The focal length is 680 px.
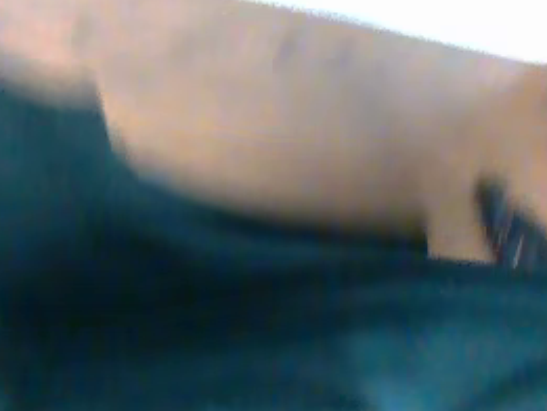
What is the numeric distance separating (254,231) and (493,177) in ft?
1.316

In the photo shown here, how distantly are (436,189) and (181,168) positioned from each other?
0.346m

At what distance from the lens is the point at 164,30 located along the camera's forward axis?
665mm

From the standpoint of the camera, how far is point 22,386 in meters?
0.438

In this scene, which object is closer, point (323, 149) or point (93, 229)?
point (93, 229)

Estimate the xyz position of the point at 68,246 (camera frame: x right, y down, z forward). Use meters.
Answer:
(-0.157, 0.031, 0.501)

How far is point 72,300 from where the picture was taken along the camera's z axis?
489 millimetres

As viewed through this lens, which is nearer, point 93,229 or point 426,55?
point 93,229

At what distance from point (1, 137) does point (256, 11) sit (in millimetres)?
359

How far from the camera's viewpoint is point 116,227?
53.4 centimetres

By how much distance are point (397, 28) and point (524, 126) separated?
0.780 ft

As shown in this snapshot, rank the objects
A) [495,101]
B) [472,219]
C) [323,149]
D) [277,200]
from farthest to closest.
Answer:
1. [495,101]
2. [472,219]
3. [323,149]
4. [277,200]

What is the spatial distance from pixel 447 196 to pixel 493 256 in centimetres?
9.0

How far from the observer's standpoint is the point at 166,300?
0.532 m

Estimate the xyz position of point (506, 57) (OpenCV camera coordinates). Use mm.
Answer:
(319, -207, 1047)

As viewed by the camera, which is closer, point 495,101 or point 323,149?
point 323,149

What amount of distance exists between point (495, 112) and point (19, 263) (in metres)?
0.709

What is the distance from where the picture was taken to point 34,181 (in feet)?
1.631

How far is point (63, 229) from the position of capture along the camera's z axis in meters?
0.503

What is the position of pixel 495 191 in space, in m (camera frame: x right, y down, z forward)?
(0.260, -0.015, 0.885)

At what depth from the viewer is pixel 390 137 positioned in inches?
32.25

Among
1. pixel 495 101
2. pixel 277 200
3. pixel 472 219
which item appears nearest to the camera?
pixel 277 200

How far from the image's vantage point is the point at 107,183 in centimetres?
54.2
